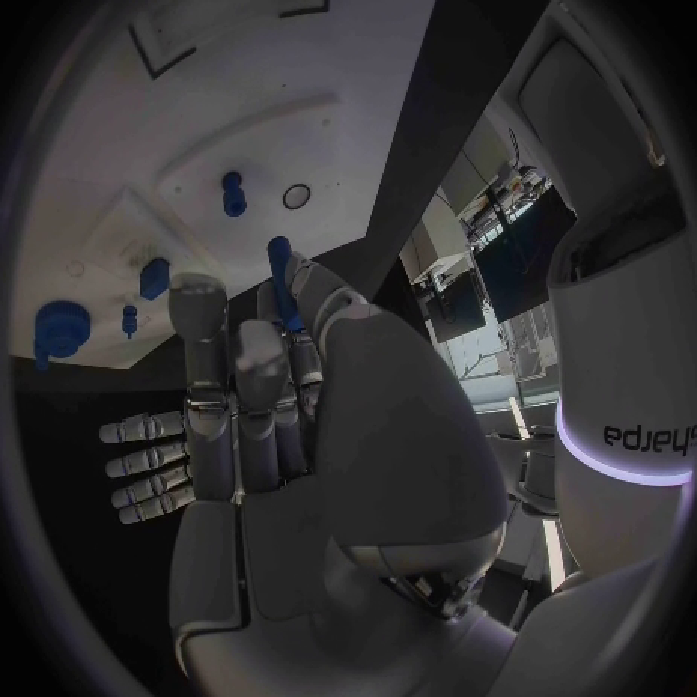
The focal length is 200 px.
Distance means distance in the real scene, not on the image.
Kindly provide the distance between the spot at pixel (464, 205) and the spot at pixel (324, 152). Approximately 108 cm.
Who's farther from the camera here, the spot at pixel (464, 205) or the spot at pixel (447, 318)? The spot at pixel (447, 318).
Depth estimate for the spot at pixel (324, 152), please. Approximately 11 cm.
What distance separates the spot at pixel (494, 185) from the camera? Approximately 71 cm.
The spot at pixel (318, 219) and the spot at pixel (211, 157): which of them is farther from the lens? The spot at pixel (318, 219).
